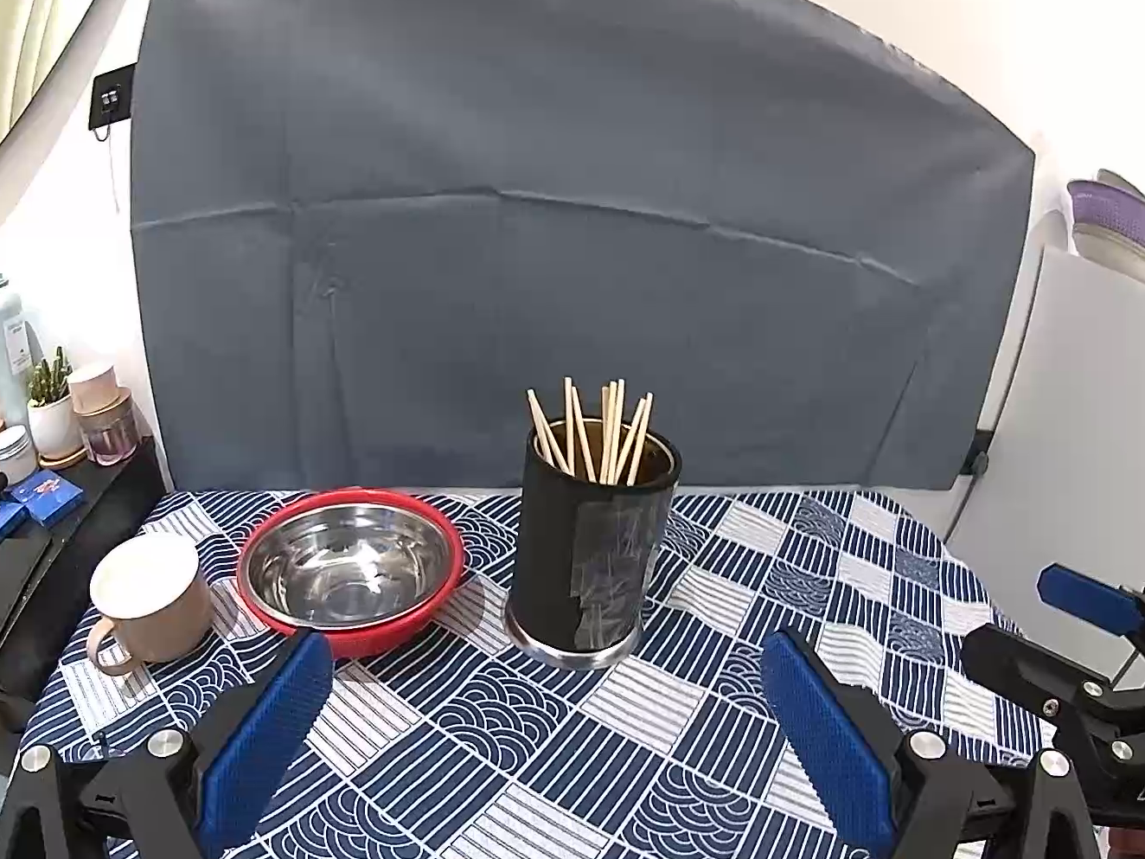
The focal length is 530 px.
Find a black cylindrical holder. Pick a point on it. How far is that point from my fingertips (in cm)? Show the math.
Where the fingertips would meet: at (542, 621), depth ≈ 13.1 cm
Black cylindrical holder: at (586, 541), depth ≈ 33.5 cm
Forward = object depth - fingertip depth = 33.5 - 13.1 = 20.4 cm
Right of the fingertips ≈ 2.8 cm
Down from the fingertips ≈ 0.2 cm
Distance = √(forward² + right² + down²) = √(20.4² + 2.8² + 0.2²) = 20.6 cm
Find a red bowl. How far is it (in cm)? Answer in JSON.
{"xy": [374, 638], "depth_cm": 33.1}
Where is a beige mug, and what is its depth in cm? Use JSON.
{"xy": [149, 592], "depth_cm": 30.3}
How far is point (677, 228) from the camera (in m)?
0.47
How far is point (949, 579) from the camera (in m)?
0.52
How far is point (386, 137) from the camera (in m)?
0.38
